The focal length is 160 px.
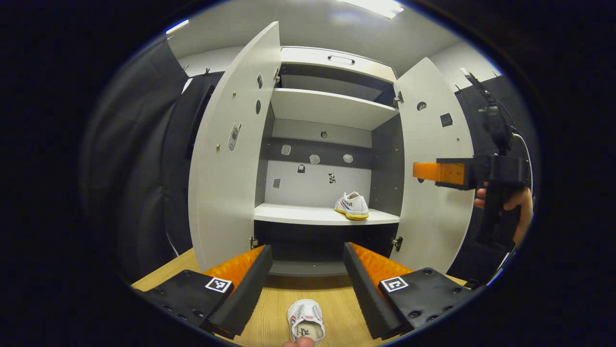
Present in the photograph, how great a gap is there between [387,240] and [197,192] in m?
0.588

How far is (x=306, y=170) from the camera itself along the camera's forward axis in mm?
653

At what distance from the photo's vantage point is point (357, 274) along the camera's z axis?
91 mm

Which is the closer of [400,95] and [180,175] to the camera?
[400,95]

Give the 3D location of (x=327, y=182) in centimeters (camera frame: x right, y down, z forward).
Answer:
(9.2, 2.8, 66.2)

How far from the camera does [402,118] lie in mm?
439

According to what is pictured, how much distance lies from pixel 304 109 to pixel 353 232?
0.638 m

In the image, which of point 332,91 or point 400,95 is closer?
point 400,95

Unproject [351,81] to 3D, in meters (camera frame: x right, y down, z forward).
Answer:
(0.186, -0.455, 0.512)

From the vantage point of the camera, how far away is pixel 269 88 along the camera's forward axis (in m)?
0.399

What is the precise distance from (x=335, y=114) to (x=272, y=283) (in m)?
0.776

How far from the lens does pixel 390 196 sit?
0.516 metres

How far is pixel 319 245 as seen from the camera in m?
0.574

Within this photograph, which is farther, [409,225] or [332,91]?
[332,91]

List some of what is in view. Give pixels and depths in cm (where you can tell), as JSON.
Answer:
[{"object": "wooden floor", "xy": [283, 299]}, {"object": "shoe cabinet", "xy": [332, 106], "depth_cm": 51.5}]

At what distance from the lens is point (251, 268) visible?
98 millimetres

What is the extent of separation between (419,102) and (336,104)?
0.981ft

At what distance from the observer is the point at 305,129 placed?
64.6cm
